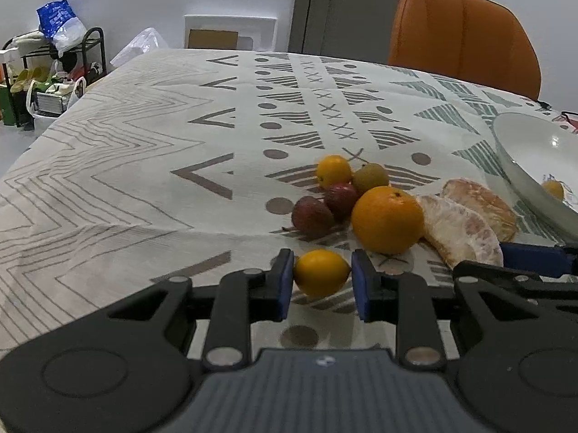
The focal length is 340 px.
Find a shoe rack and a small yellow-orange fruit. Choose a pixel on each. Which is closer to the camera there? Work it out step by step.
Shoe rack: at (54, 73), depth ≈ 124.1 cm
Small yellow-orange fruit: at (322, 272), depth ≈ 13.9 cm
Depths: 13.9 < 124.1
Answer: small yellow-orange fruit
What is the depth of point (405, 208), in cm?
18.8
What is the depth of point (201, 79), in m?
0.357
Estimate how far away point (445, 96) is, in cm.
42.3
